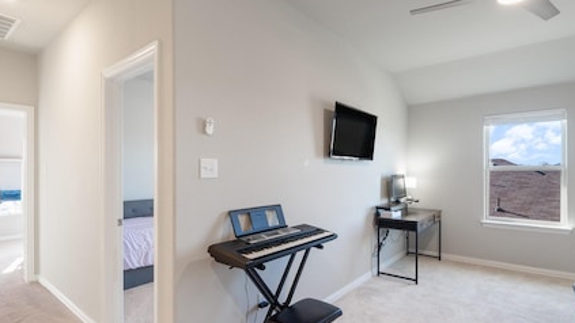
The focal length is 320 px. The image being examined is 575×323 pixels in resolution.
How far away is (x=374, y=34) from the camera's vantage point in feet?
10.8

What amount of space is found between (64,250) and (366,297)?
9.95 ft

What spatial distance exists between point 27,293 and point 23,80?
7.75 ft

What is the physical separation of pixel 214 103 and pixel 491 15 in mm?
2621

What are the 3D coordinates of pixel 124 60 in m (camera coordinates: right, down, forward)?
(-1.13, -0.70, 2.29)

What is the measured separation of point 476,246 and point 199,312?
4069 millimetres

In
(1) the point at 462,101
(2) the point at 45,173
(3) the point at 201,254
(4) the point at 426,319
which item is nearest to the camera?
(3) the point at 201,254

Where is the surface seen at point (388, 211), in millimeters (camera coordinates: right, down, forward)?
(1289, 634, 3990)

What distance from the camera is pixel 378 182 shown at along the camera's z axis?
412cm

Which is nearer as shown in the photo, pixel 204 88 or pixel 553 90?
pixel 204 88

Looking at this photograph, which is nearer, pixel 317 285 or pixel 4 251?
pixel 317 285

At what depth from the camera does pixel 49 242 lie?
3496 millimetres

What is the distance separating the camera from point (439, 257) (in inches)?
181

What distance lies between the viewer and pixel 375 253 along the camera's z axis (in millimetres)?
3973

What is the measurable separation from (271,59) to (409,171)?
3.44 metres

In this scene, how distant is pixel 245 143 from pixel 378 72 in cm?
262

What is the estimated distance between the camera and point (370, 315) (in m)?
2.88

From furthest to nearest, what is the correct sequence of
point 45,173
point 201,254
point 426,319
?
1. point 45,173
2. point 426,319
3. point 201,254

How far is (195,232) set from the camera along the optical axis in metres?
1.96

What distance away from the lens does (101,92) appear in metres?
2.56

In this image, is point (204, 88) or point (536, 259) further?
point (536, 259)

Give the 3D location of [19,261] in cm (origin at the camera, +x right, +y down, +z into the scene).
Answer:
(-382, 144, 470)

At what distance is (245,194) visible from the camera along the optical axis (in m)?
2.27
